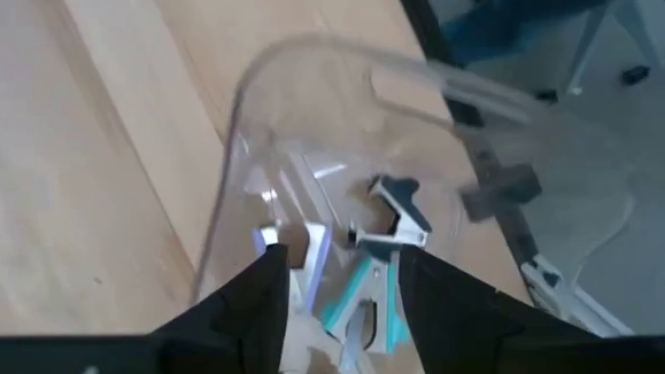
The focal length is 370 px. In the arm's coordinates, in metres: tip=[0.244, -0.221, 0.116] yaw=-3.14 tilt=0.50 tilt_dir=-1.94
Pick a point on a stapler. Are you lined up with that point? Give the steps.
Stapler: pixel (370, 291)
Going straight down, the gripper lands at: (291, 253)
Offset right in the image ~ 0.046 m
Offset up in the image ~ -0.023 m
Image right, in the arm's axes = (cos(yaw), sin(yaw)) = (cos(-3.14), sin(-3.14)) = (-1.000, -0.002)
Image up, in the arm's axes = (-sin(yaw), cos(yaw)) = (0.002, -1.000)
Move = offset right * image right + offset up * image up = 0.046 * (-1.000, -0.002) + (-0.023) * (0.002, -1.000) = (-0.046, 0.023) m
Goal = tip + move = (0.244, -0.221) + (-0.046, 0.023) = (0.198, -0.198) m
Distance to move = sqrt((-0.046)**2 + 0.023**2) = 0.051 m
Lined up (within 0.02 m)? 0.051 >= 0.02, so no
